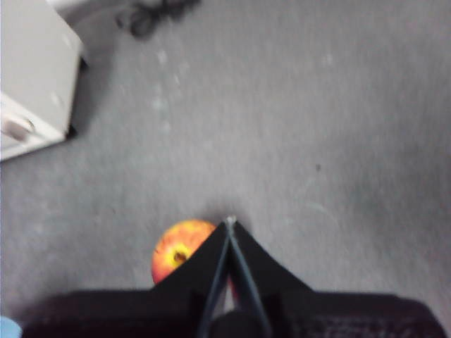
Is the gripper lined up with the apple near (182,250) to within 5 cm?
nope

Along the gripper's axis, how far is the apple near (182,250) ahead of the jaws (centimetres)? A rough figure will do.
11 cm

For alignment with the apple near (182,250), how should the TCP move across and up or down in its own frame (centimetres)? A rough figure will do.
4 cm left and 9 cm down

